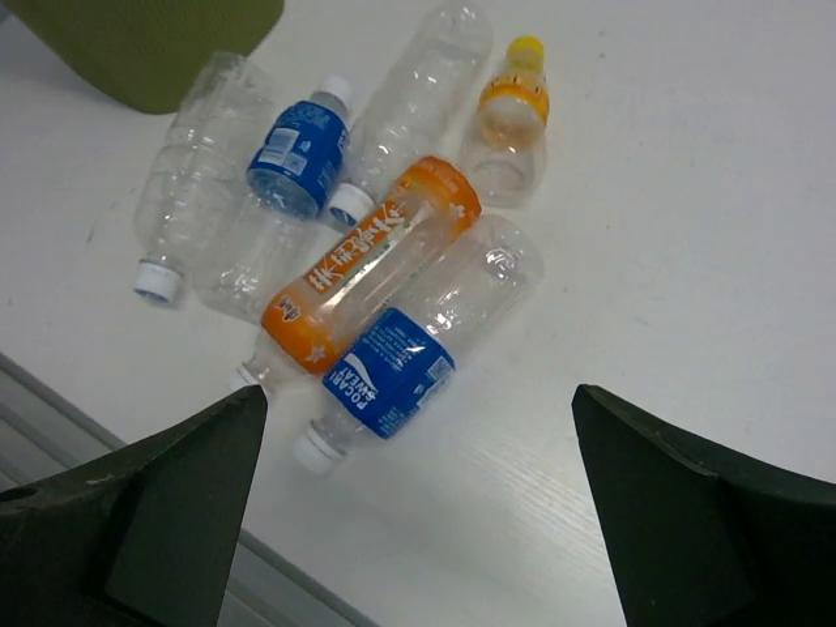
Prompt: If the gripper slid straight sideways into the orange bottle at (311, 320), which side of the orange bottle at (311, 320), as the camera sees it, would take the hit, left or right?
Response: right

Prompt: Someone behind the camera has a finger on the orange bottle at (311, 320). Should I tell them to slide it left or right to reach the blue-labelled bottle at (453, 303)?
Response: right

